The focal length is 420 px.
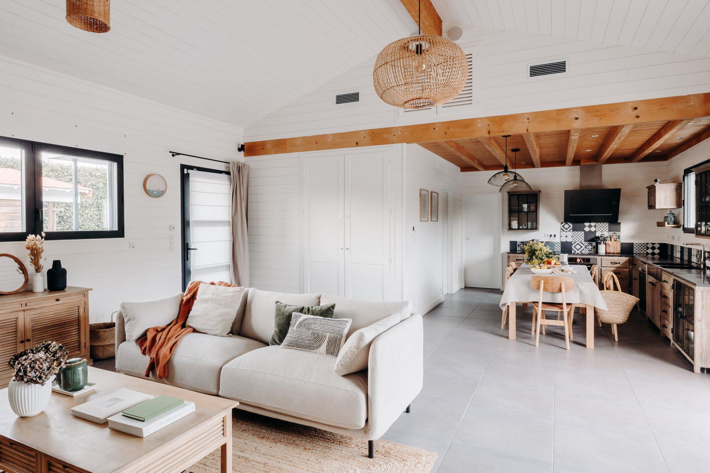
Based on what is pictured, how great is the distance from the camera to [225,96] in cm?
566

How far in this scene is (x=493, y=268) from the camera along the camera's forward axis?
914cm

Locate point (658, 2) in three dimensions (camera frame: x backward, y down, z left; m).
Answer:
(-3.53, -1.97, -2.55)

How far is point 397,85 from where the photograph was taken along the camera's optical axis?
2.77m

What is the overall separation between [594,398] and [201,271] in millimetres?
4926

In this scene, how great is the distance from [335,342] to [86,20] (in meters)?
2.44

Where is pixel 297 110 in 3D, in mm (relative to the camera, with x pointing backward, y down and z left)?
(-6340, -1903, 865)

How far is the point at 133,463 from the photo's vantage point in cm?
175

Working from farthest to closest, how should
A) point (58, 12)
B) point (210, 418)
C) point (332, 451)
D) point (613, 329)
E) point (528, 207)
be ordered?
1. point (528, 207)
2. point (613, 329)
3. point (58, 12)
4. point (332, 451)
5. point (210, 418)

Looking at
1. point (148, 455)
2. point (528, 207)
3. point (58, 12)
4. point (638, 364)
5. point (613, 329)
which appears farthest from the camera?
point (528, 207)

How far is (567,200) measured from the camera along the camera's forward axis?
8141 millimetres

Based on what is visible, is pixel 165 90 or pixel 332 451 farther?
pixel 165 90

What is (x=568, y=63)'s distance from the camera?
472cm

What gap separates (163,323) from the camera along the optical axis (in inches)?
145

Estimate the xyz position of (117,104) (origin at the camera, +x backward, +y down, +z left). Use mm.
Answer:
(-4828, -1513, 2730)

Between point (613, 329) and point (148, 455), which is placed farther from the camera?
point (613, 329)

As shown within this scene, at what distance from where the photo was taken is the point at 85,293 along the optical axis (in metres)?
4.11

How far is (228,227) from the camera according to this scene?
21.2 ft

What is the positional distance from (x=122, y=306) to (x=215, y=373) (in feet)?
3.87

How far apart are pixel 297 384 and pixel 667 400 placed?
9.75 feet

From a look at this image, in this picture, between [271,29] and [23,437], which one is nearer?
[23,437]

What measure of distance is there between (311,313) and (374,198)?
9.39 ft

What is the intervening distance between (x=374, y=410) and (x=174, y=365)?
1.65 metres
